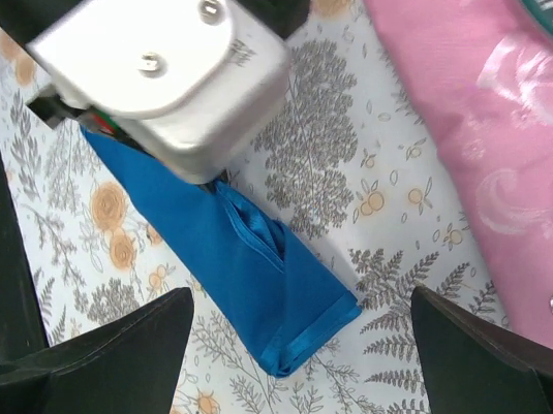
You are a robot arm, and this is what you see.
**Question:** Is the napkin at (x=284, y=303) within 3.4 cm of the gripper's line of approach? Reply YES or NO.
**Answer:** NO

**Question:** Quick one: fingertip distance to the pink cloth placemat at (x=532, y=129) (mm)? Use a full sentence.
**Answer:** Measured at the fingertips, my distance to the pink cloth placemat at (x=532, y=129) is 153 mm.

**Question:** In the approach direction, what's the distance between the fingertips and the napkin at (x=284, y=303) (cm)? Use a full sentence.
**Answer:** For the fingertips to be even with the napkin at (x=284, y=303), the arm must advance 4.9 cm.

